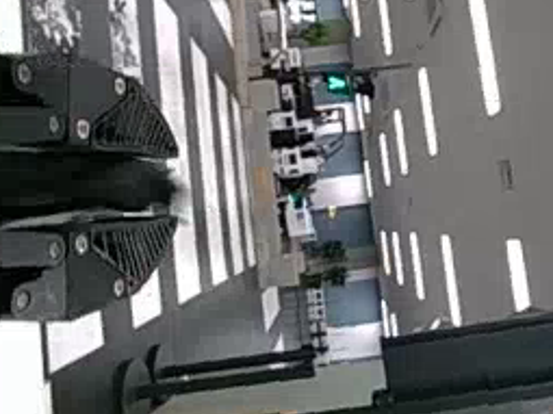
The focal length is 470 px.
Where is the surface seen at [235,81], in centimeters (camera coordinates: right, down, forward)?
(-50.2, -157.6, 587.7)

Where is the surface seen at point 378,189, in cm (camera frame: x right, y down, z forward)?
(229.4, -39.1, 1035.1)

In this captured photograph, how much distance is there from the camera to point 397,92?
7.80 metres

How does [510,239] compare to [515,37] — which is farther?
[510,239]

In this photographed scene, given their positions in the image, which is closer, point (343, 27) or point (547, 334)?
point (547, 334)

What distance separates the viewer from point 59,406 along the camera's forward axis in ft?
5.57

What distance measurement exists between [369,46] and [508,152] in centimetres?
660.6

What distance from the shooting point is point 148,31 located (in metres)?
3.03

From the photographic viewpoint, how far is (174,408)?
2336mm

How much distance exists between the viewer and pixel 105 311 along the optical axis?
2.08 metres

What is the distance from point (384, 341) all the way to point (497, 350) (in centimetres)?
35.9

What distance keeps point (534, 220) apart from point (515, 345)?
2304 mm

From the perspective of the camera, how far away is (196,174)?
3.64m

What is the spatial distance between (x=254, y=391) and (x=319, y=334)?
26.580 ft

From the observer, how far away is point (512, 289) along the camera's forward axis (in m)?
3.97

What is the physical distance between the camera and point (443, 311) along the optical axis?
6382 millimetres

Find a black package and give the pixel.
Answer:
(48, 187)

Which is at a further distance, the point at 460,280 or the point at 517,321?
the point at 460,280
